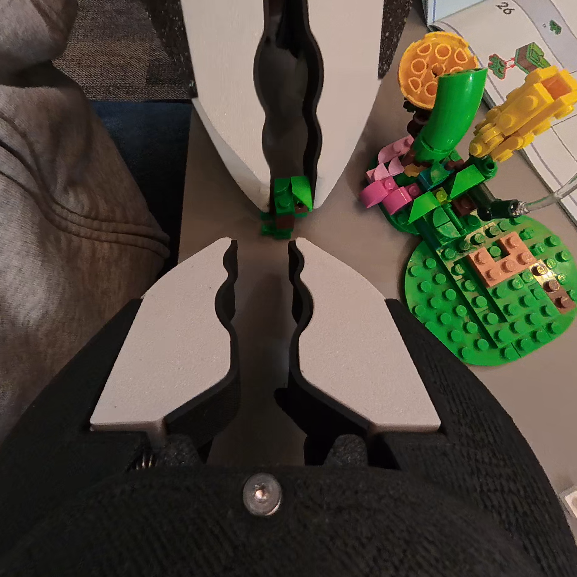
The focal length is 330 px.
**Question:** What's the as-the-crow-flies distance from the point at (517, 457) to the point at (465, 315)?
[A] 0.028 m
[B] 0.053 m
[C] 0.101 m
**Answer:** C

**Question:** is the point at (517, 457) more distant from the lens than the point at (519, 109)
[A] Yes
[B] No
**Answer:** B

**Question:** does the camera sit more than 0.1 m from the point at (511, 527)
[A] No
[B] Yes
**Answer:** A

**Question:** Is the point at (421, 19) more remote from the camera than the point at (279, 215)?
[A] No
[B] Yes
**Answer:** B

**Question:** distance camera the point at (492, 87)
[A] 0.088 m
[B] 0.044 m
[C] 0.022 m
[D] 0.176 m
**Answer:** D

